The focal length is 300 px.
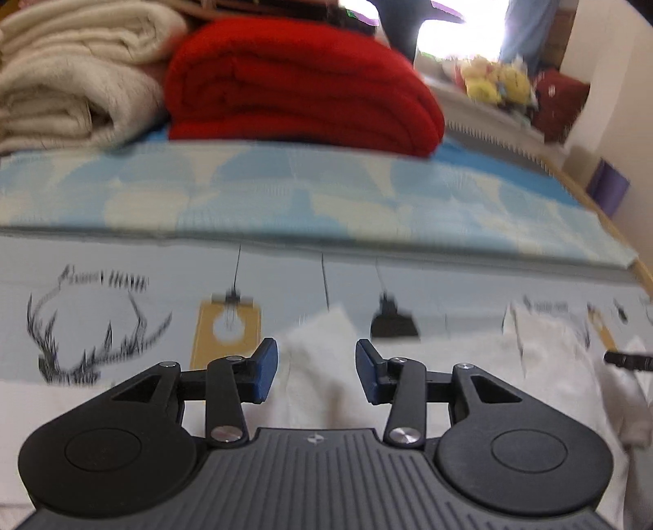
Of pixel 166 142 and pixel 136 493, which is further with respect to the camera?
pixel 166 142

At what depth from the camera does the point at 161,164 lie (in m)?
0.354

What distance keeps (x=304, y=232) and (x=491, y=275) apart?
9.56 inches

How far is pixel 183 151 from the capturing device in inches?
15.27

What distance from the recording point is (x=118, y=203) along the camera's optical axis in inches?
11.30

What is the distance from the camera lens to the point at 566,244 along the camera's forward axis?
448 mm

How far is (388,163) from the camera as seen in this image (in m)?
0.471

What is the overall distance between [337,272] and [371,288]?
0.036m

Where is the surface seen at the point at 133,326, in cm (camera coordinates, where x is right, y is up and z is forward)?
(-14.7, -4.3, 20.6)

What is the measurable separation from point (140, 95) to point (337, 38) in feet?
1.153

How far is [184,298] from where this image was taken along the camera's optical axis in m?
0.235

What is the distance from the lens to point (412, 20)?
0.513 meters

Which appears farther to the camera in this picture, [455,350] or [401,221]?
[401,221]

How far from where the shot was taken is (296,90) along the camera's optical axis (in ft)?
1.505

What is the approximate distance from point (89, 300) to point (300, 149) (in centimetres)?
36.0

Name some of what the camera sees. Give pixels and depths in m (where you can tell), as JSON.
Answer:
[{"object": "red blanket", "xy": [294, 86], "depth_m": 0.451}, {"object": "folded cream blanket", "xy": [69, 78]}, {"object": "white garment", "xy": [327, 367], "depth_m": 0.223}]

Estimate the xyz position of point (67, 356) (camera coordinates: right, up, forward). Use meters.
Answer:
(-0.198, -0.066, 0.170)

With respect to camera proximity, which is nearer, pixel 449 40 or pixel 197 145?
pixel 197 145
